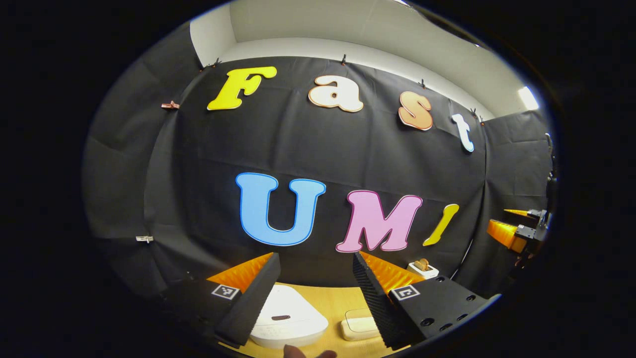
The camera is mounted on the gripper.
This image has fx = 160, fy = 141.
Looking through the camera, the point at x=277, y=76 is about 22.3 inches away.
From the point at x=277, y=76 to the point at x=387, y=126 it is 22.0 inches.
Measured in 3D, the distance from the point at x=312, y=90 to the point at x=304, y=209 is 21.7 inches.
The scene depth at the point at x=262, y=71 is 22.1 inches.
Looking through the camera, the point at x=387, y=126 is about 22.8 inches away.
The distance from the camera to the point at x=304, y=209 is 22.3 inches.
